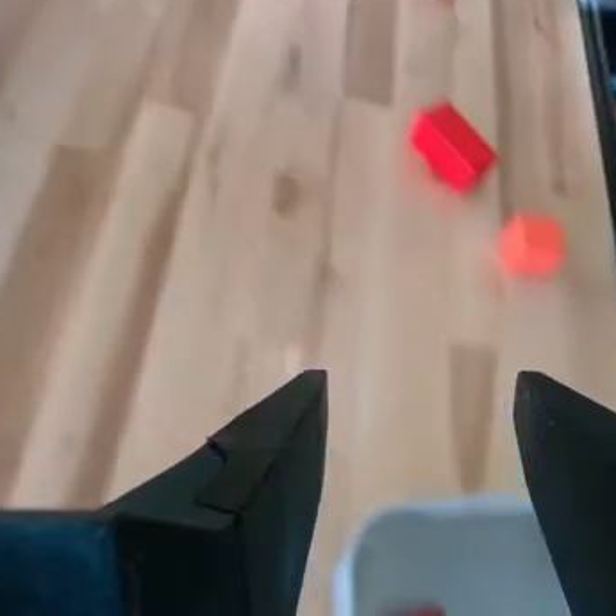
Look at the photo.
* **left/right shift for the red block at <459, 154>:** right: 4.6 cm
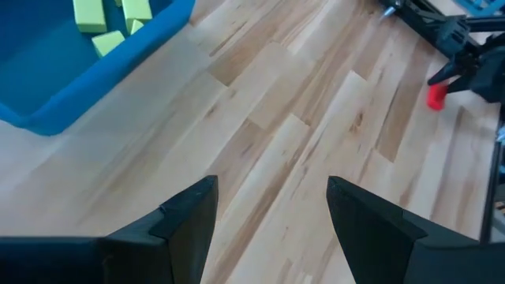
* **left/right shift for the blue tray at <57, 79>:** left: 22.8 cm
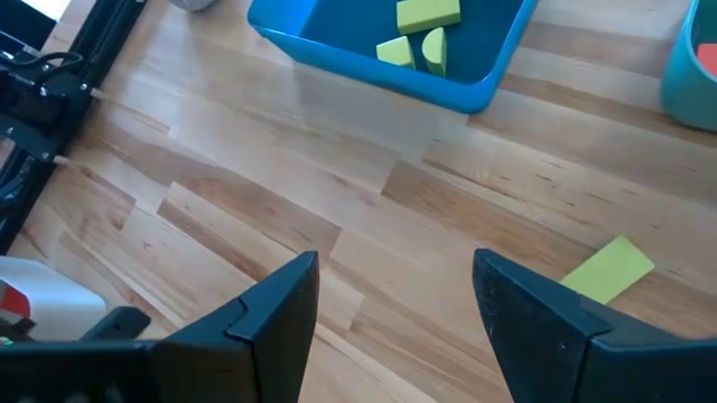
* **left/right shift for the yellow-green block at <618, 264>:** right: 16.9 cm
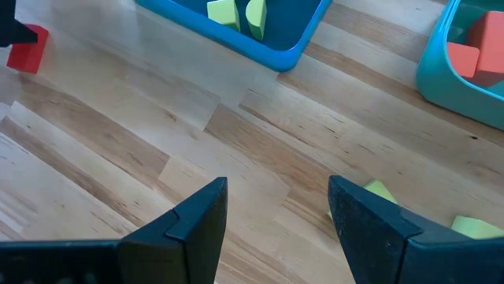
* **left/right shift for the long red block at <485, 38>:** right: 20.1 cm
